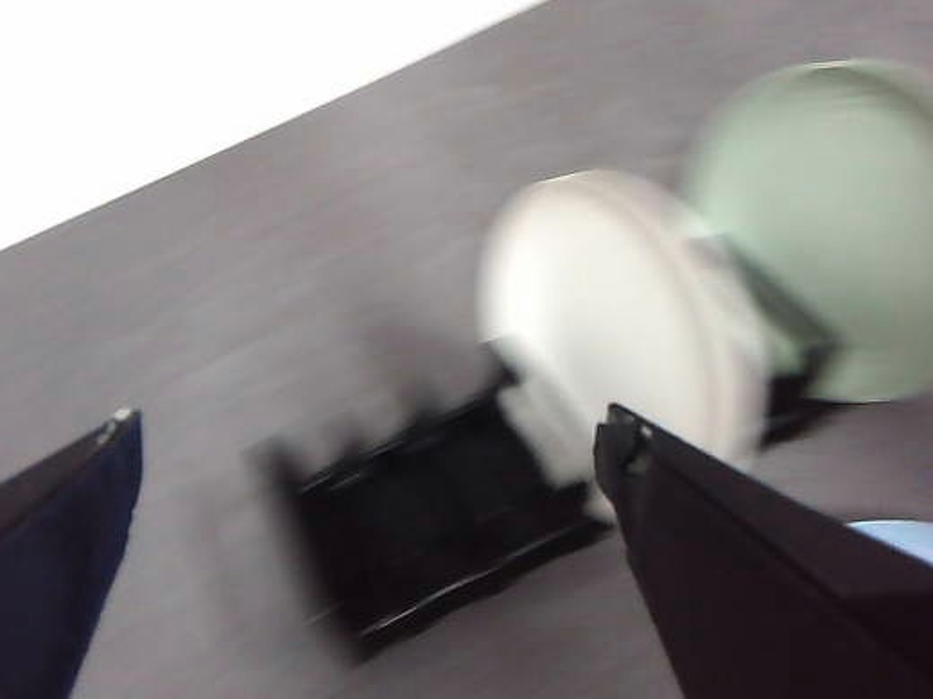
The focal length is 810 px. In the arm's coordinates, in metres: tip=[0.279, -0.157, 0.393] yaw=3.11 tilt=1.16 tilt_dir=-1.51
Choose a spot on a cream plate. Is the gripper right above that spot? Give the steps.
Cream plate: pixel (610, 312)
Going straight down, the gripper lands: below the picture
Gap right in the picture ≈ 0.085 m
Gap up in the picture ≈ 0.252 m
Picture right, in the arm's axes = (cos(yaw), sin(yaw)) = (cos(3.11), sin(3.11)) = (-1.000, 0.032)
Picture up, in the arm's axes = (-sin(yaw), cos(yaw)) = (-0.032, -1.000)
Move = gap right × picture right + gap up × picture up = 0.085 × (-1.000, 0.032) + 0.252 × (-0.032, -1.000) = (-0.093, -0.249) m
New position = tip + move = (0.279, -0.157) + (-0.093, -0.249) = (0.186, -0.406) m
Length of the move = √((-0.093)² + (-0.249)²) = 0.266 m
Lined up (within 0.02 m)? 0.266 ≥ 0.02, so no
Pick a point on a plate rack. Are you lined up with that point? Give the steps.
Plate rack: pixel (440, 511)
Going straight down, the gripper lands: below the picture
Gap right in the picture ≈ -0.036 m
Gap up in the picture ≈ 0.181 m
Picture right, in the arm's axes = (cos(yaw), sin(yaw)) = (cos(3.11), sin(3.11)) = (-1.000, 0.032)
Picture up, in the arm's axes = (-sin(yaw), cos(yaw)) = (-0.032, -1.000)
Move = gap right × picture right + gap up × picture up = -0.036 × (-1.000, 0.032) + 0.181 × (-0.032, -1.000) = (0.030, -0.182) m
New position = tip + move = (0.279, -0.157) + (0.030, -0.182) = (0.309, -0.339) m
Length of the move = √(0.030² + (-0.182)²) = 0.184 m
Lined up (within 0.02 m)? 0.184 ≥ 0.02, so no
